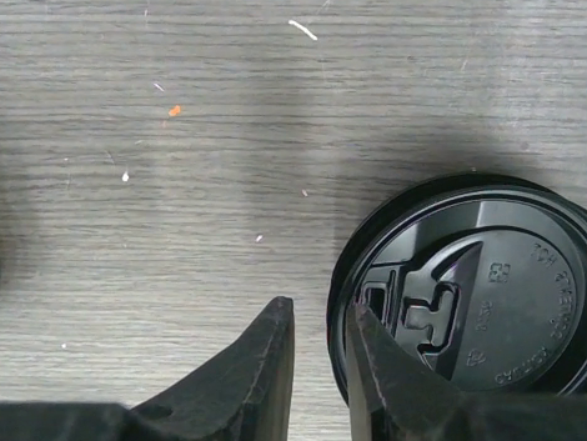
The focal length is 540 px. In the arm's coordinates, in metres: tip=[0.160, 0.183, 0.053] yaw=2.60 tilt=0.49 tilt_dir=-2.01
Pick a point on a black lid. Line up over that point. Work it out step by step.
Black lid: at (485, 267)
Where the gripper would land: (327, 251)
Gap right in the image ≈ 0.048 m
Gap up in the image ≈ 0.007 m (as if seen from straight overhead; perspective puts the point's pixel below the landing spot)
Image right, in the arm's axes = (cos(yaw), sin(yaw)) = (cos(2.60), sin(2.60)) = (-0.857, 0.516)
Image up, in the arm's axes = (-sin(yaw), cos(yaw)) = (-0.516, -0.857)
Move = gap right * image right + gap up * image up = 0.048 * (-0.857, 0.516) + 0.007 * (-0.516, -0.857) = (-0.045, 0.019) m
Target = tip + move = (0.160, 0.183) + (-0.045, 0.019) = (0.115, 0.202) m
Length of the move = sqrt((-0.045)^2 + 0.019^2) = 0.049 m
Lined up before moving (within 0.02 m)? 0.049 >= 0.02, so no
